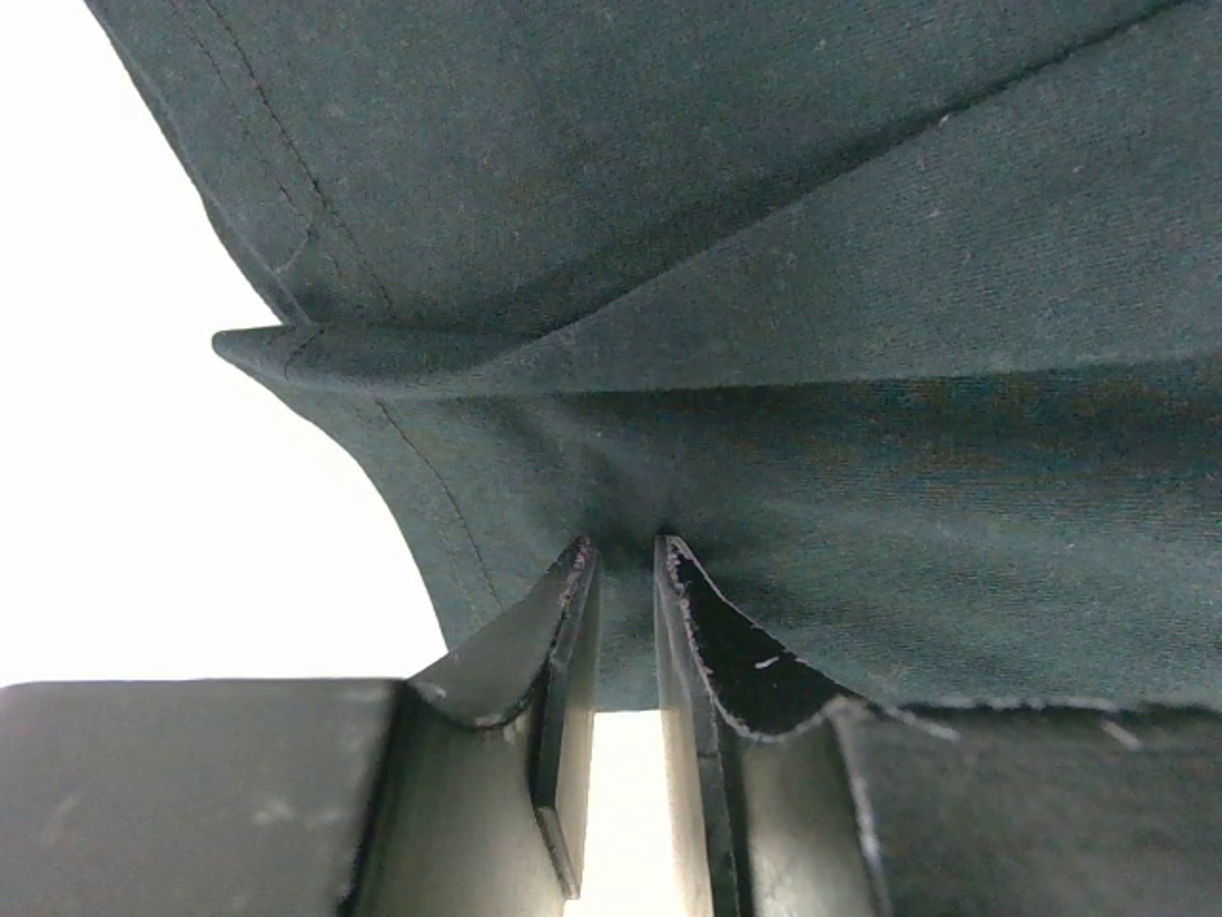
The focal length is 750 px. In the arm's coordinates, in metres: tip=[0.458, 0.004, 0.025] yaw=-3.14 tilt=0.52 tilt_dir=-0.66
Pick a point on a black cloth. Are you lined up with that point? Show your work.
Black cloth: pixel (833, 291)
Spot straight below the gripper: (625, 555)
Offset right in the picture ≈ 0.035 m
Offset up in the picture ≈ 0.063 m
Picture right, in the arm's axes = (cos(yaw), sin(yaw)) = (cos(-3.14), sin(-3.14)) = (-1.000, -0.002)
Picture up, in the arm's axes = (-sin(yaw), cos(yaw)) = (0.002, -1.000)
Move = offset right × picture right + offset up × picture up = 0.035 × (-1.000, -0.002) + 0.063 × (0.002, -1.000) = (-0.035, -0.063) m
Target = tip + move = (0.458, 0.004) + (-0.035, -0.063) = (0.423, -0.059) m
Length of the move = √((-0.035)² + (-0.063)²) = 0.072 m
Lined up (within 0.02 m)? 0.072 ≥ 0.02, so no
